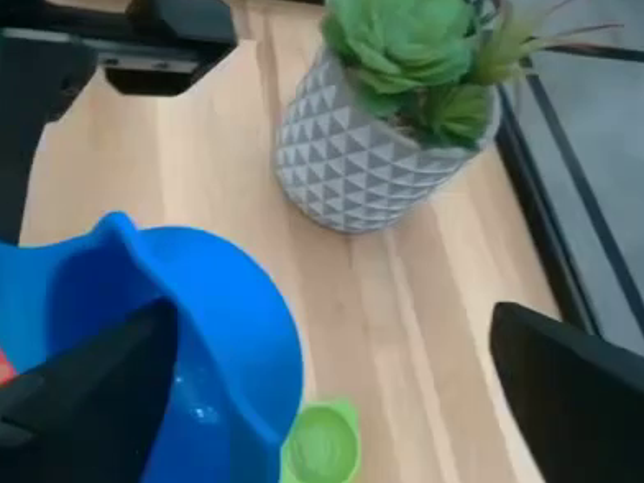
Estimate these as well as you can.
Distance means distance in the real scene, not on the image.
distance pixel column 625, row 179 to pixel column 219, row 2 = 2.200 m
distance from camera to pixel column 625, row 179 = 2.053 m
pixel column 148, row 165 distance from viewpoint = 0.393 m
